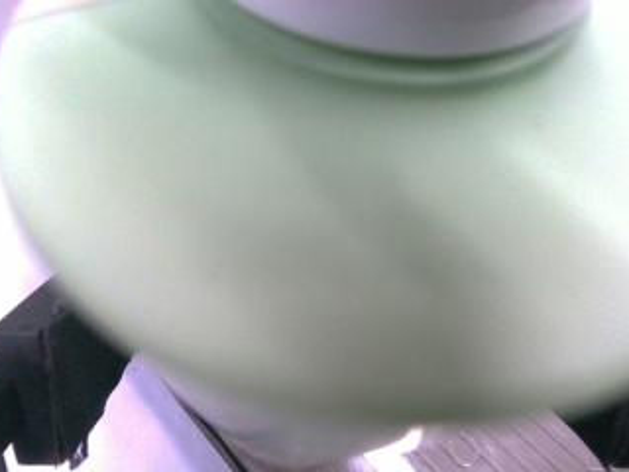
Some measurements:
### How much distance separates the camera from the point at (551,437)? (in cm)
Around 20.3 centimetres.

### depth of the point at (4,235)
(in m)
Somewhere near 0.229 metres.

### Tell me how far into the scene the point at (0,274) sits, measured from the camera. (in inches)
About 8.6 inches.

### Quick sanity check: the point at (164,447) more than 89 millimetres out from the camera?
yes

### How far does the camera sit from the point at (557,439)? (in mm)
203 millimetres.

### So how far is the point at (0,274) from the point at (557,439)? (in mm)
I'd say 290 millimetres.

